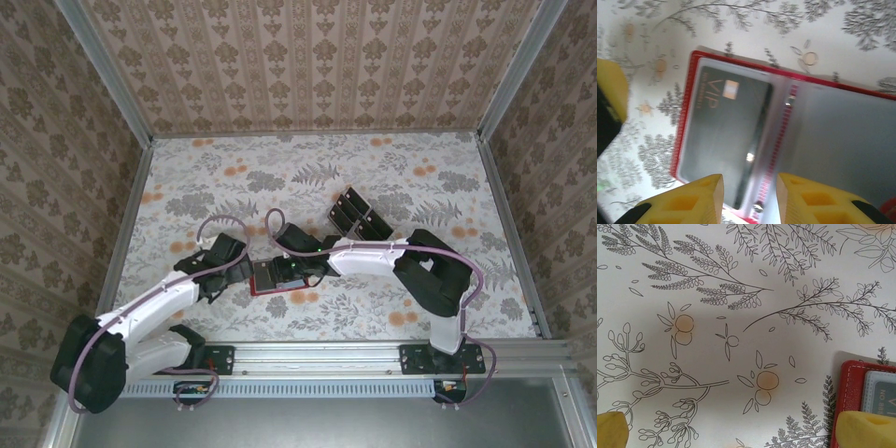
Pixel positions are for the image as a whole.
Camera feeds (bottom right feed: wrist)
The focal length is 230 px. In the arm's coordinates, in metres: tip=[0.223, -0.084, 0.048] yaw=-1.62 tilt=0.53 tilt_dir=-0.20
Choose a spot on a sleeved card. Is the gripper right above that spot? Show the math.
Sleeved card: at (893, 398)
Spot straight below the gripper: (734, 401)
Gap right in the picture ≈ 0.088 m
Gap up in the picture ≈ 0.001 m
Picture right, in the arm's axes = (cos(yaw), sin(yaw)) = (cos(-1.62), sin(-1.62)) = (-0.049, -0.999)
Picture up, in the arm's axes = (-sin(yaw), cos(yaw)) = (0.999, -0.049)
Move = gap right × picture right + gap up × picture up = 0.088 × (-0.049, -0.999) + 0.001 × (0.999, -0.049) = (-0.003, -0.088) m
Target = tip + move = (0.223, -0.084) + (-0.003, -0.088) = (0.220, -0.172) m
Length of the move = √((-0.003)² + (-0.088)²) = 0.088 m
Lined up (within 0.02 m)? 0.088 ≥ 0.02, so no
